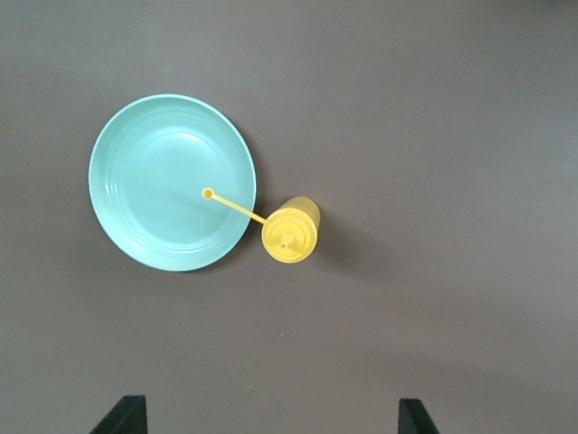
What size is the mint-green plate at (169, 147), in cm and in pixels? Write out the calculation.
True size ~ 19.9 cm
Opposite edges: (172, 95), (172, 270)
Size in the image = 270 - 95 = 175 px
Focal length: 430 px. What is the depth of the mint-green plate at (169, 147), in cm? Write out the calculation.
Distance = focal length * true size / size in the image = 430 * 19.9 / 175 = 48.9 cm
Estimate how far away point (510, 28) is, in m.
0.448
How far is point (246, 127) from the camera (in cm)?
49.4
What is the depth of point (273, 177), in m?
0.501
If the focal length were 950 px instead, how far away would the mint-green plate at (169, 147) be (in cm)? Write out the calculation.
Distance = focal length * true size / size in the image = 950 * 19.9 / 175 = 108.0 cm
